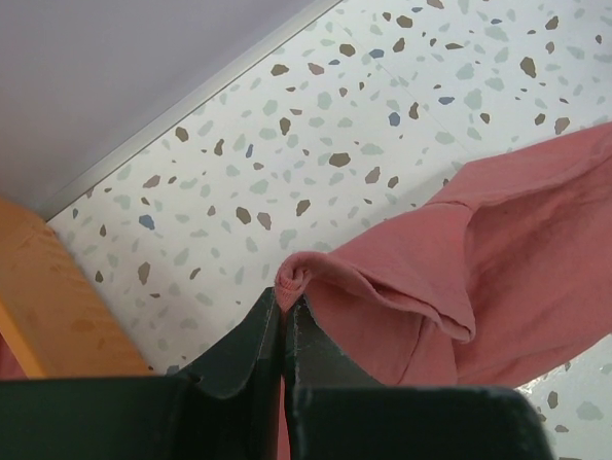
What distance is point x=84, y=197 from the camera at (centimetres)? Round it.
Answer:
I'd estimate 43 centimetres.
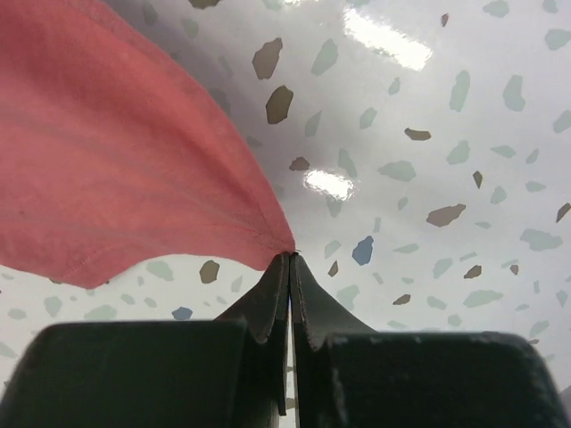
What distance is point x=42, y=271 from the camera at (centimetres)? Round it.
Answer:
I'd estimate 22 centimetres.
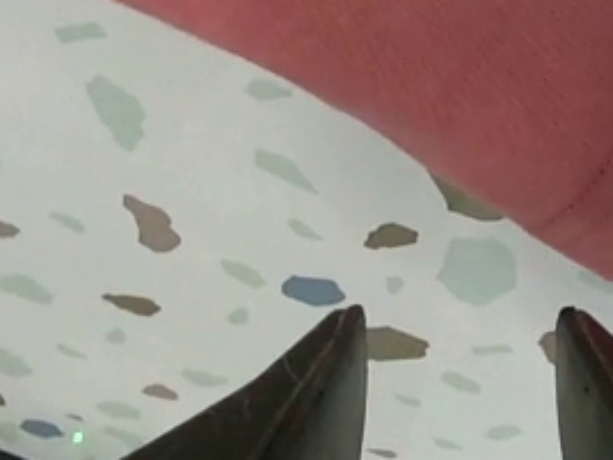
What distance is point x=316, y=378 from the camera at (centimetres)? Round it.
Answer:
I'd estimate 11 centimetres.
